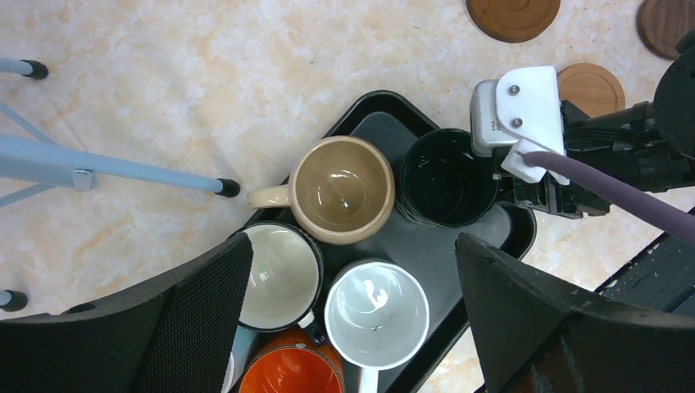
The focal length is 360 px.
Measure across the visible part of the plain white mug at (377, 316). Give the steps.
Physical size ~ 9.2 cm
Endpoints: (348, 264), (403, 362)
Apparent size = sqrt((403 - 348)**2 + (362 - 264)**2) = 112 px
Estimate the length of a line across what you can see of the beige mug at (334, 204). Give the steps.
Physical size ~ 8.6 cm
Endpoints: (301, 160), (361, 240)
Apparent size = sqrt((361 - 301)**2 + (240 - 160)**2) = 100 px
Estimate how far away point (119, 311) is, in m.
0.069
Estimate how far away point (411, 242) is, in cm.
38.8
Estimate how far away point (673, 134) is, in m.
0.152
